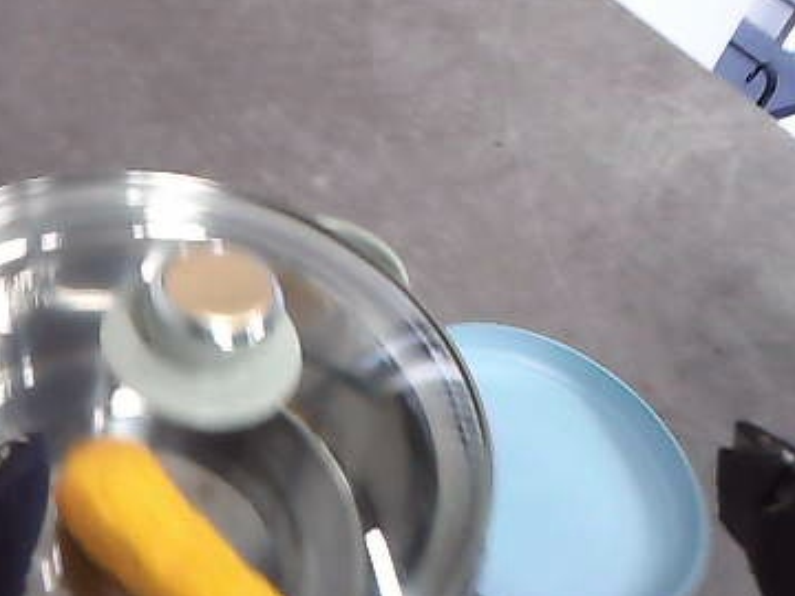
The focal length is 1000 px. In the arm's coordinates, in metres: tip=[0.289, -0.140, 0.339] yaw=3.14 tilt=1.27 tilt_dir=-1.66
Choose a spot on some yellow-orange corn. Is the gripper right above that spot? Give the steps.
Yellow-orange corn: pixel (179, 561)
Where the gripper would land: below the picture
Offset right in the picture ≈ -0.018 m
Offset up in the picture ≈ 0.139 m
Picture right, in the arm's axes = (cos(yaw), sin(yaw)) = (cos(3.14), sin(3.14)) = (-1.000, 0.002)
Picture up, in the arm's axes = (-sin(yaw), cos(yaw)) = (-0.002, -1.000)
Move = offset right × picture right + offset up × picture up = -0.018 × (-1.000, 0.002) + 0.139 × (-0.002, -1.000) = (0.018, -0.139) m
Goal = tip + move = (0.289, -0.140) + (0.018, -0.139) = (0.307, -0.279) m
Distance to move = √(0.018² + (-0.139)²) = 0.140 m
Lined up (within 0.02 m)? 0.140 ≥ 0.02, so no
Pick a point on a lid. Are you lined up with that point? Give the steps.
Lid: pixel (332, 387)
Where the gripper would land: below the picture
Offset right in the picture ≈ 0.036 m
Offset up in the picture ≈ 0.241 m
Picture right, in the arm's axes = (cos(yaw), sin(yaw)) = (cos(3.14), sin(3.14)) = (-1.000, 0.002)
Picture up, in the arm's axes = (-sin(yaw), cos(yaw)) = (-0.002, -1.000)
Move = offset right × picture right + offset up × picture up = 0.036 × (-1.000, 0.002) + 0.241 × (-0.002, -1.000) = (-0.036, -0.241) m
Goal = tip + move = (0.289, -0.140) + (-0.036, -0.241) = (0.253, -0.381) m
Distance to move = √((-0.036)² + (-0.241)²) = 0.244 m
Lined up (within 0.02 m)? 0.244 ≥ 0.02, so no
